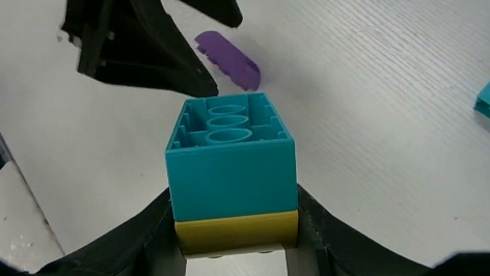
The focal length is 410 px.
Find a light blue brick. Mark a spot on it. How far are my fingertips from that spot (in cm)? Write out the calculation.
Where the fingertips would meet: at (236, 190), depth ≈ 14.9 cm
Light blue brick: at (232, 145), depth ≈ 9.7 cm
Forward = object depth − fingertip depth = 9.7 − 14.9 = -5.2 cm
Right of the fingertips ≈ -0.1 cm
Down from the fingertips ≈ -1.8 cm
Straight-line distance = √(forward² + right² + down²) = √((-5.2)² + (-0.1)² + (-1.8)²) = 5.5 cm
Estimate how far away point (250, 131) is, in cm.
11.2
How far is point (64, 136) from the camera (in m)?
0.446
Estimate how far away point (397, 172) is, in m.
0.292
